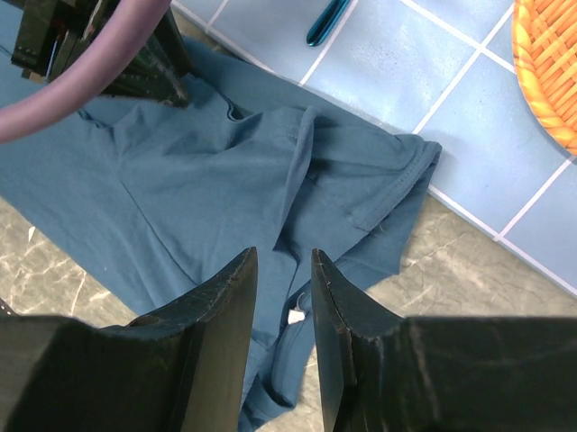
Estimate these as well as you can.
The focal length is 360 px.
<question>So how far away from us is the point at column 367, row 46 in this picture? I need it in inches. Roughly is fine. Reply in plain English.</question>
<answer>The distance from the camera to the point at column 367, row 46 is 9 in.</answer>
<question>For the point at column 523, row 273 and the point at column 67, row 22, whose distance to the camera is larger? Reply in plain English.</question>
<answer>Between the point at column 523, row 273 and the point at column 67, row 22, the object deeper in the scene is the point at column 523, row 273.</answer>
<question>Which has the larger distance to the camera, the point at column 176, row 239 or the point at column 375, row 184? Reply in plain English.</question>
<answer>Between the point at column 176, row 239 and the point at column 375, row 184, the more distant from the lens is the point at column 176, row 239.</answer>
